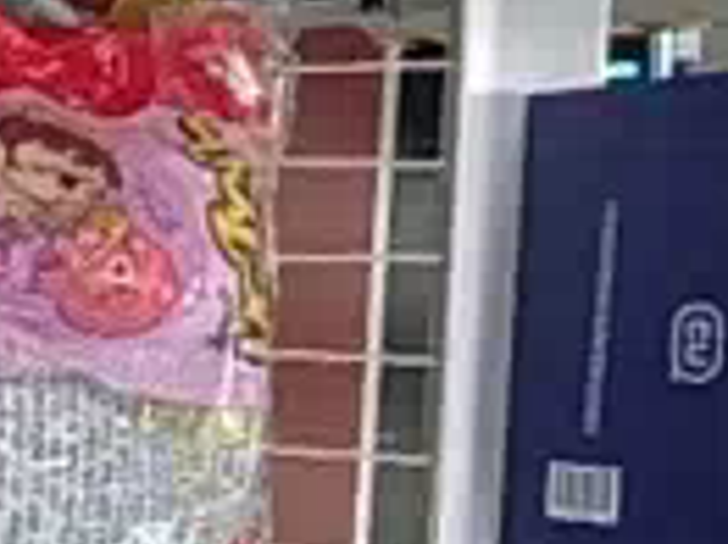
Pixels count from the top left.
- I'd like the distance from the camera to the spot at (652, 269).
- 115.4 cm
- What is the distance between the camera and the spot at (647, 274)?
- 115.5 cm
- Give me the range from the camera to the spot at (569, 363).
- 117.5 cm
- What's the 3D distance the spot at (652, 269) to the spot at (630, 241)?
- 3.5 cm
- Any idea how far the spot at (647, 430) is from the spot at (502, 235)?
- 22.8 cm
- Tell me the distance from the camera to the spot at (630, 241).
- 116.8 cm
